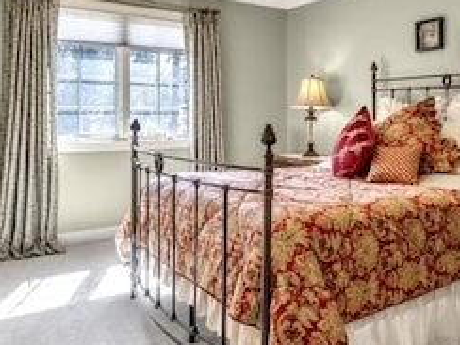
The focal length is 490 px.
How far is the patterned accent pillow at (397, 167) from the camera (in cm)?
312.5
